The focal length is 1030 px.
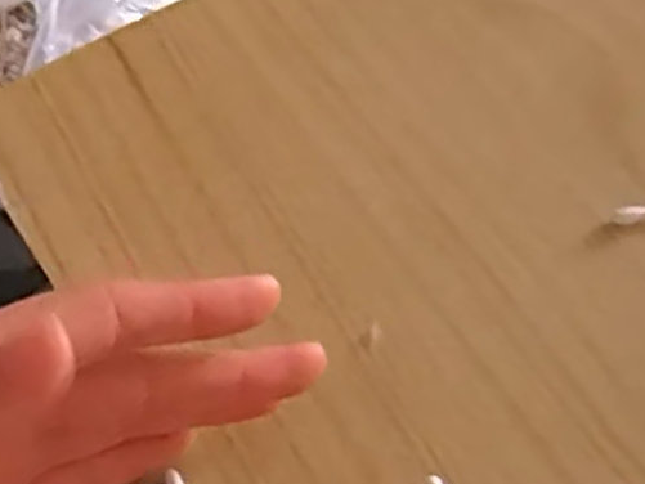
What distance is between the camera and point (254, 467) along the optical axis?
281 mm

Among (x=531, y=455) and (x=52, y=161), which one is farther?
(x=52, y=161)

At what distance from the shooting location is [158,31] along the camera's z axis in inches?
13.97

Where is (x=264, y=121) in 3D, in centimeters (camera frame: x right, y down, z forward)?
(-1.9, -3.9, 33.8)

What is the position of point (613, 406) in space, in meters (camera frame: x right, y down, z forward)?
(0.081, 0.047, 0.300)

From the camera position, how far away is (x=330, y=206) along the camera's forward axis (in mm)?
325

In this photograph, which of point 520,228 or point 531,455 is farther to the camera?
point 520,228

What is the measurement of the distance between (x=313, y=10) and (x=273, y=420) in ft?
0.494

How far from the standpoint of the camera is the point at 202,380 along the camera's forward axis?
0.251m

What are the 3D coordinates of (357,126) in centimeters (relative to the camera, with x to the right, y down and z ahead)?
(1.1, -3.7, 34.1)

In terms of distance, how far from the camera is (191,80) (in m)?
0.344

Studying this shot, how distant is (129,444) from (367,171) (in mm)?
121

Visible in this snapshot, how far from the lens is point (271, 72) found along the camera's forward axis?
35.0cm

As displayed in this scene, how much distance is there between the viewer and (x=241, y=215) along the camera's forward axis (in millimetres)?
319

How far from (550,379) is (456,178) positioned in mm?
71

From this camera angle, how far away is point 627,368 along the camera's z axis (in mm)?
306

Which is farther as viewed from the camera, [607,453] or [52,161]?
[52,161]

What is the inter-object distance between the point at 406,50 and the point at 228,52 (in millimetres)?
60

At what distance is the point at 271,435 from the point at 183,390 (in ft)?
0.145

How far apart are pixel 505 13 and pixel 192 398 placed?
188 mm

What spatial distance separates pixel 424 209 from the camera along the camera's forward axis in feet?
1.077
